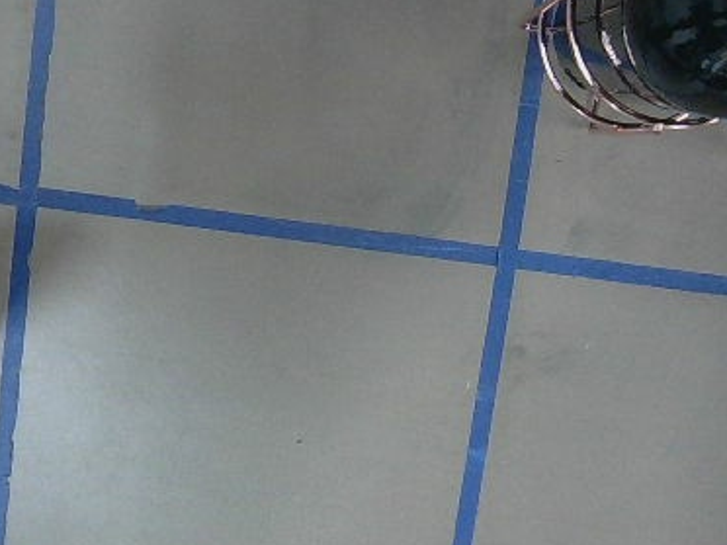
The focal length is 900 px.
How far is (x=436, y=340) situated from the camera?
1.519 ft

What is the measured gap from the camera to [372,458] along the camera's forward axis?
47.2 centimetres

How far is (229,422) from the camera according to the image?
471 mm

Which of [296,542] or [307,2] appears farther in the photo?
[296,542]

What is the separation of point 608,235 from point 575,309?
0.041 m

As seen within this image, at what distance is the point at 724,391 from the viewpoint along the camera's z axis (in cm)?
46.4

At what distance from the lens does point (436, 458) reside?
1.548 ft

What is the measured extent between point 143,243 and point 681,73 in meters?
0.279

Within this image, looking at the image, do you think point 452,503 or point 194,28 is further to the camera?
point 452,503

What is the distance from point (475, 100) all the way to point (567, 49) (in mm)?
61

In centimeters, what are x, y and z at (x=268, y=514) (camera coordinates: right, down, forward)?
(-5.0, 12.7, 47.7)

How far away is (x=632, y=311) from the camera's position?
0.459m

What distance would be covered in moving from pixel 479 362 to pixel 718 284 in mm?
126

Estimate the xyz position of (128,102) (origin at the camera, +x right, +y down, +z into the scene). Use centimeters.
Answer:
(-11.7, -8.5, 44.9)

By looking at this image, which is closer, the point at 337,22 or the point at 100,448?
the point at 337,22

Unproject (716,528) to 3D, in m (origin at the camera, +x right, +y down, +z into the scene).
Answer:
(0.184, 0.134, 0.474)

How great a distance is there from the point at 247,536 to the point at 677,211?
0.911ft

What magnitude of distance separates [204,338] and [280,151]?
0.341ft

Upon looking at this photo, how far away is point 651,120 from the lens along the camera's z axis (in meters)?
0.404

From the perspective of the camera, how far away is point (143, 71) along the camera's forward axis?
44.7cm

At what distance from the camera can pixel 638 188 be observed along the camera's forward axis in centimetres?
45.0
